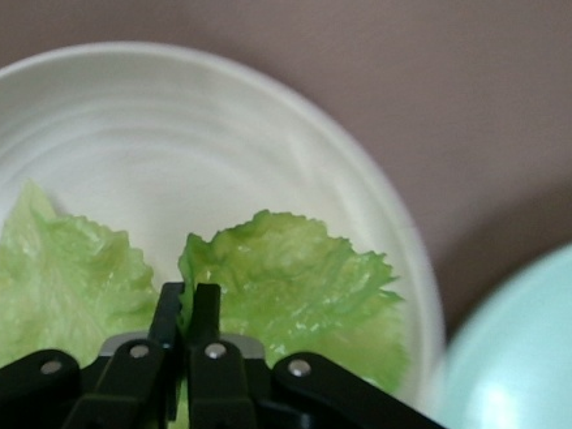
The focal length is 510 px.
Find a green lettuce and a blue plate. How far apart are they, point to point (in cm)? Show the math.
Green lettuce: at (300, 291), depth ≈ 17.0 cm
Blue plate: at (540, 364), depth ≈ 18.5 cm
Difference in the image plane ≈ 9.7 cm
Depth difference = 18.5 - 17.0 = 1.5 cm
Straight-line distance = √(difference in the image plane² + depth difference²) = √(9.7² + 1.5²) = 9.8 cm
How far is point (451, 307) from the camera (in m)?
0.20
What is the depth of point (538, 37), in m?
0.19
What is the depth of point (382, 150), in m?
0.20
